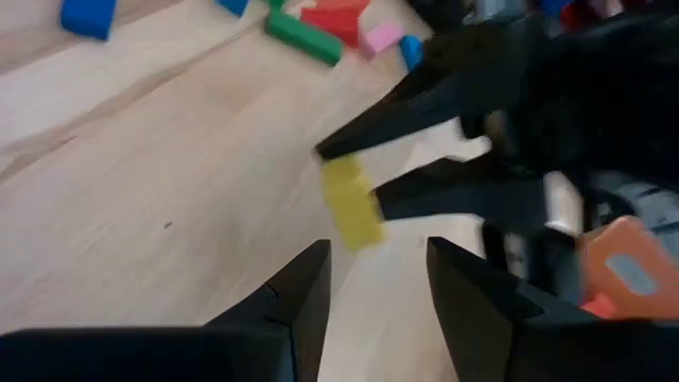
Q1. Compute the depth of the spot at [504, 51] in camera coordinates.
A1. 11.8 centimeters

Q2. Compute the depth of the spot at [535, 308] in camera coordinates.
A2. 6.2 centimeters

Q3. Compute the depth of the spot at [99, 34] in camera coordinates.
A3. 21.7 centimeters

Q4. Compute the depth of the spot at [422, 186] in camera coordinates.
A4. 15.0 centimeters

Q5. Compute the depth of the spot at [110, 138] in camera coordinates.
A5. 20.4 centimeters

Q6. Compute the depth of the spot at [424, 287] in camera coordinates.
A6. 29.9 centimeters

